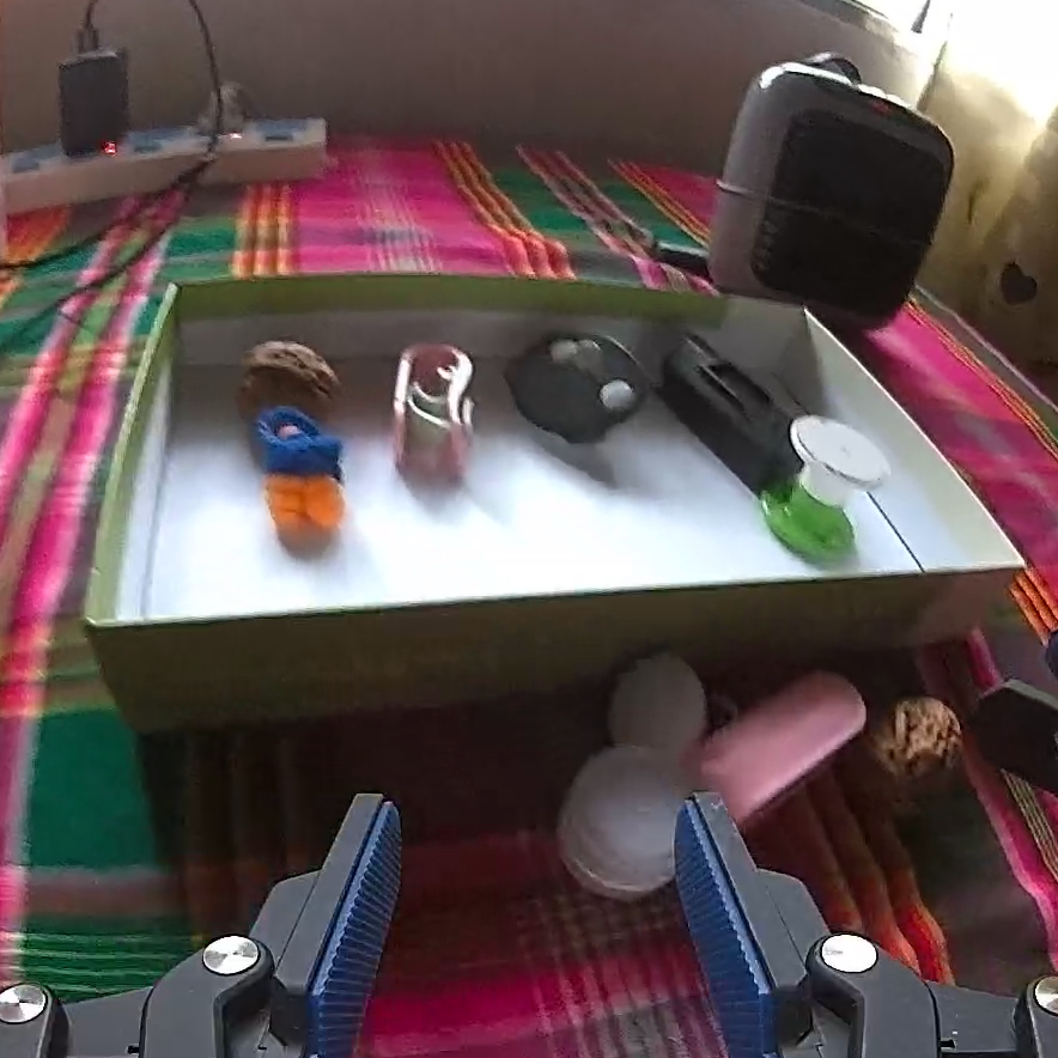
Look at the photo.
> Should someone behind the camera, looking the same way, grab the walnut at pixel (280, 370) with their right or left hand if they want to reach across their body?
right
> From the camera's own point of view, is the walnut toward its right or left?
left
